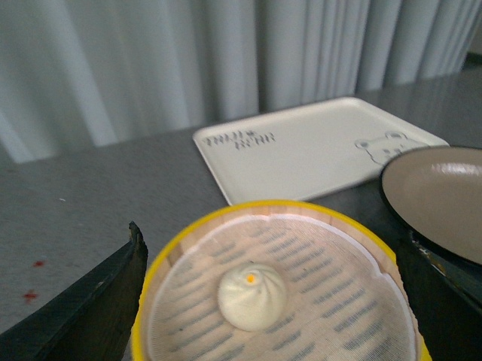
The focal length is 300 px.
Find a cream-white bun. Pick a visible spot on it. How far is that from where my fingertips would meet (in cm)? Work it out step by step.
Where the fingertips would meet: at (266, 248), depth ≈ 10.2 cm
Cream-white bun: at (251, 292), depth ≈ 23.7 cm
Forward = object depth − fingertip depth = 23.7 − 10.2 = 13.5 cm
Right of the fingertips ≈ 0.0 cm
Down from the fingertips ≈ 6.4 cm
Straight-line distance = √(forward² + right² + down²) = √(13.5² + 0.0² + 6.4²) = 14.9 cm
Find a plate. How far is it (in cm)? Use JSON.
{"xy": [431, 184], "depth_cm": 38.8}
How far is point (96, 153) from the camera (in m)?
0.596
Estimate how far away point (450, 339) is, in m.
0.077
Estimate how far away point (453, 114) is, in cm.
61.3
